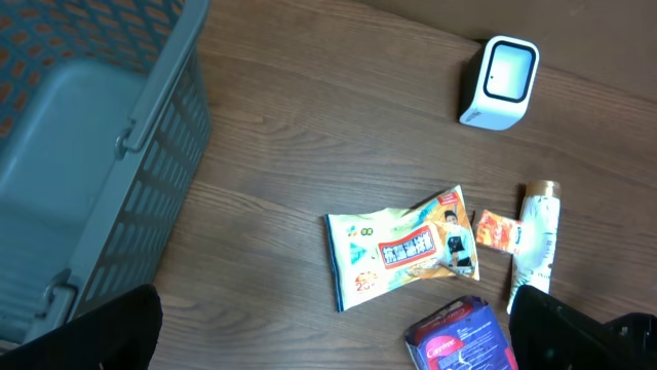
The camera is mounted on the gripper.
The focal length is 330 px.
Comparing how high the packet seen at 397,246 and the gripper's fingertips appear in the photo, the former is higher.
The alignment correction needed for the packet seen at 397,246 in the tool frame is 9.6 centimetres to the right and 21.3 centimetres down.
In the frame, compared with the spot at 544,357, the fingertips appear higher.
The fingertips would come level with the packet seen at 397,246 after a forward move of 31.7 centimetres.
